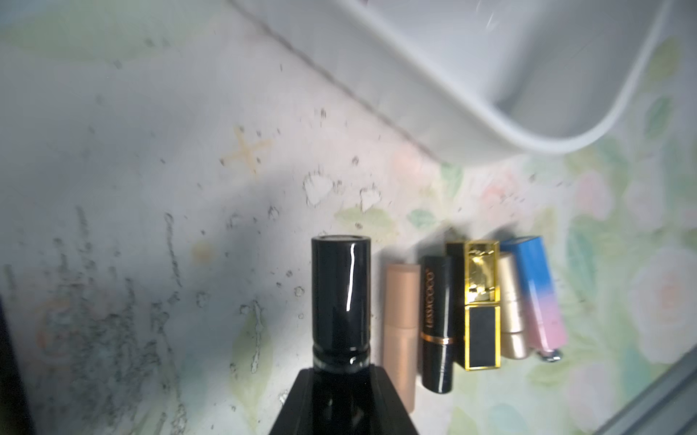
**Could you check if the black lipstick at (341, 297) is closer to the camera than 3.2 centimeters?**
No.

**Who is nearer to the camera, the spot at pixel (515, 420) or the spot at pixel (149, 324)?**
The spot at pixel (149, 324).

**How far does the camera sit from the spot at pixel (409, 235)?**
Approx. 17.0 centimeters.

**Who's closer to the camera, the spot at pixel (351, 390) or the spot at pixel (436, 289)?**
The spot at pixel (351, 390).

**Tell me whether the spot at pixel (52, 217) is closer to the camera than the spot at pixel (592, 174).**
Yes.

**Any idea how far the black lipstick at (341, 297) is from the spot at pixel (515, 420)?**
Approx. 19.7 centimeters.

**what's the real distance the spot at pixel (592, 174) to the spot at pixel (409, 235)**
Approx. 16.4 centimeters.

